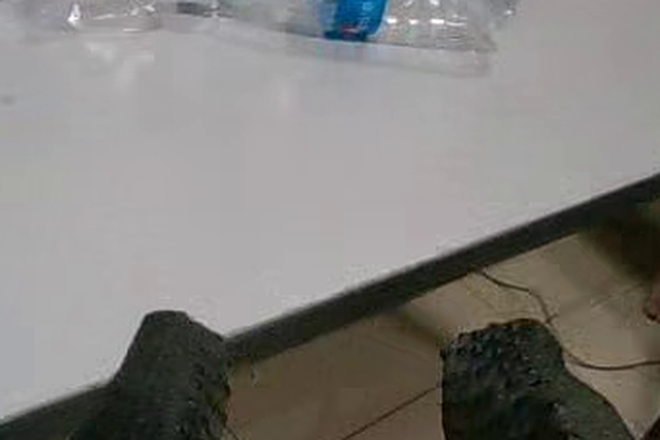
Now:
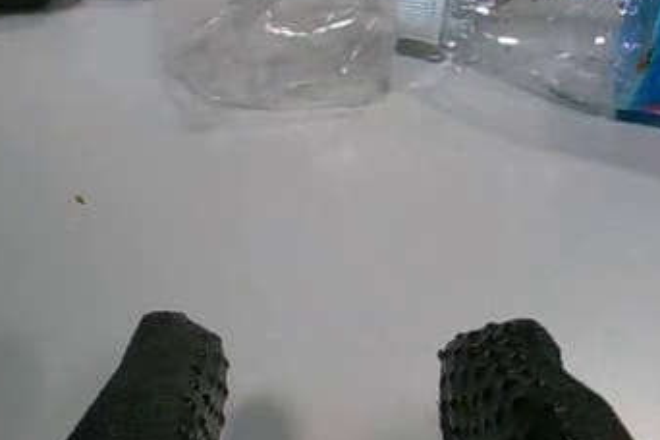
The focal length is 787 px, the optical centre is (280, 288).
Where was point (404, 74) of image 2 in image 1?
[189, 24]
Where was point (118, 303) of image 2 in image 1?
[59, 150]
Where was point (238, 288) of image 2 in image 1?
[132, 136]
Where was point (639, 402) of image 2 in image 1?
[373, 160]
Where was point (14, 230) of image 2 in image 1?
out of view
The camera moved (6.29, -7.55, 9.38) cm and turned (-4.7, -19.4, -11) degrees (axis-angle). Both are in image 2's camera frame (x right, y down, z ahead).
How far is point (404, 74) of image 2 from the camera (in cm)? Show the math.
In image 1: (189, 24)
Lens distortion: small
Without the rotation = (189, 24) rotated by (4.7, 19.4, 11) degrees = (522, -46)
Parallax in y = -46 - 74 = -120 px
Pixels from centre = -46 - 288 = -334 px
Depth = (focal length * move down - pixels from centre * move ahead) / parallax = (787 * (-7.55) - (-334) * 9.38) / (-120) = (-5941.85 - (-3132.92)) / (-120) = -2808.93 / (-120) = 23.4 cm
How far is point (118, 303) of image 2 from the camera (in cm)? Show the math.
In image 1: (59, 150)
Lens distortion: small
Without the rotation = (59, 150) rotated by (4.7, 19.4, 11) degrees = (364, 73)
Parallax in x = 364 - 118 = 246 px
Pixels from centre = 364 - 280 = 84 px
Depth = (focal length * move right - pixels from centre * move ahead) / parallax = (787 * 6.29 - 84 * 9.38) / 246 = (4950.23 - 787.92) / 246 = 4162.31 / 246 = 16.9 cm
